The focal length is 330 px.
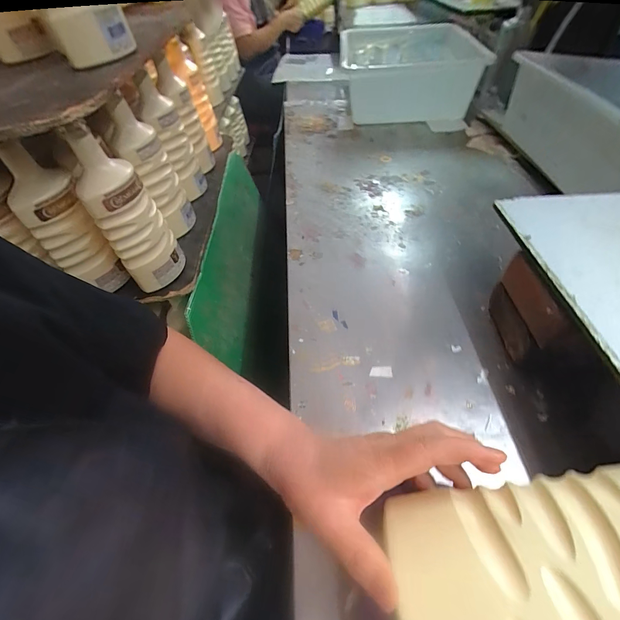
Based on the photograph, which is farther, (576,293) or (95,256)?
(95,256)

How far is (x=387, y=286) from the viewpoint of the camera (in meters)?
0.523

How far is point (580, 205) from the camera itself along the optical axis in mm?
407

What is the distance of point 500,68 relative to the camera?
83.3 centimetres

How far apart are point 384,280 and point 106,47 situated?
0.463 metres

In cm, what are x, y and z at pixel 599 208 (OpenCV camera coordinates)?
(35.5, -12.4, 40.4)

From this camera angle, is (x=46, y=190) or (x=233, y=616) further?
(x=46, y=190)

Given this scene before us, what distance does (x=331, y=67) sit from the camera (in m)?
0.748

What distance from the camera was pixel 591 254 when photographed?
361mm

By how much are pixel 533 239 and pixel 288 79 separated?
78.5 cm

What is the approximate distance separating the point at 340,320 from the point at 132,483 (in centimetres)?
32.8

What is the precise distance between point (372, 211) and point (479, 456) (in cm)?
52.2

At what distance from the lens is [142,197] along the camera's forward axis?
44.8 centimetres

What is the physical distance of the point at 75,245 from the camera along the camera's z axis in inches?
17.90

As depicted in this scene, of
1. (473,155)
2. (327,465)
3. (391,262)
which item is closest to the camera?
(327,465)

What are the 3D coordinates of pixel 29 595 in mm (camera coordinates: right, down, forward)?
(-126, 128, 148)

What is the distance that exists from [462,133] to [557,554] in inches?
33.52

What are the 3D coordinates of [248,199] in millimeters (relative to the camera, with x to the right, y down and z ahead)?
(-151, -271, 810)

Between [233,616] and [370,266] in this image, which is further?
[370,266]

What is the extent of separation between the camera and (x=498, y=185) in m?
0.644

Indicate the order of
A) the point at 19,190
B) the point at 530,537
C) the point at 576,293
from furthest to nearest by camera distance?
the point at 19,190 → the point at 576,293 → the point at 530,537

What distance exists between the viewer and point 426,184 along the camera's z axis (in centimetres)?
68.0

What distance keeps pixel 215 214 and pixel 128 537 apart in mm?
572
